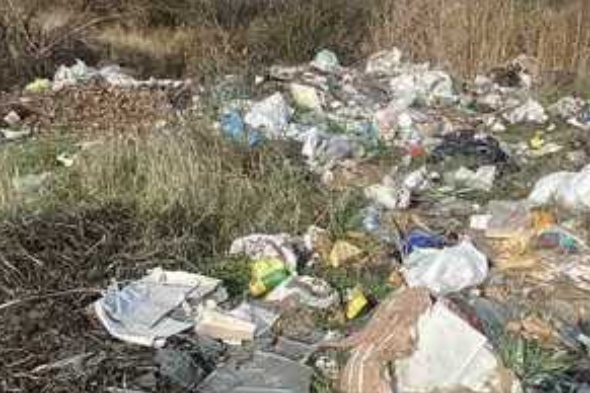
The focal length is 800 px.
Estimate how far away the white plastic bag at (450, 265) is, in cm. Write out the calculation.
Edges: (402, 277), (488, 261)
Actual size ~ 33.6 cm
Apparent size = sqrt((488 - 402)**2 + (277 - 261)**2) = 87 px
Distance = focal length * actual size / apparent size = 800 * 33.6 / 87 = 309.0 cm
